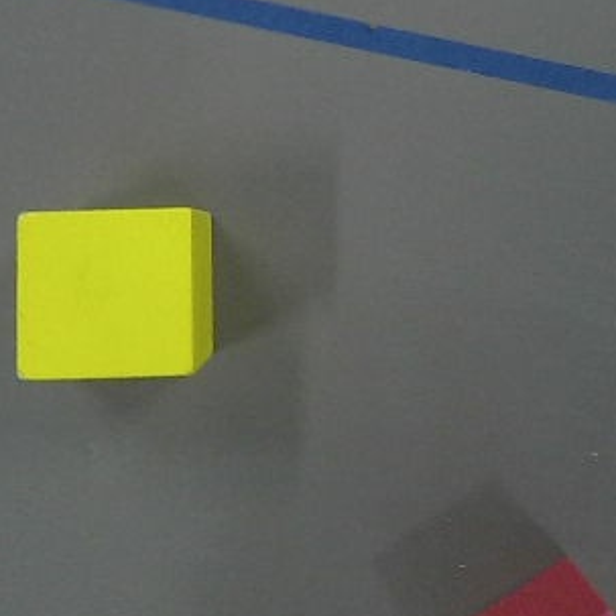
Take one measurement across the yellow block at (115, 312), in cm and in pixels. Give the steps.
True size ≈ 4.9 cm
Edges: (115, 210), (115, 379)
Size in pixels = 379 − 210 = 169 px
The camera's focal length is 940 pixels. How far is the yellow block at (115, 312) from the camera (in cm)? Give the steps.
Depth = focal length × true size ÷ size in pixels = 940 × 4.9 ÷ 169 = 27.3 cm
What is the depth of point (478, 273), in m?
0.331
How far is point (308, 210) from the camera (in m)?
0.328
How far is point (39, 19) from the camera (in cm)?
32.7
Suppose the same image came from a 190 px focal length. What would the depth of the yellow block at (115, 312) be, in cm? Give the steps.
Depth = focal length × true size ÷ size in pixels = 190 × 4.9 ÷ 169 = 5.5 cm
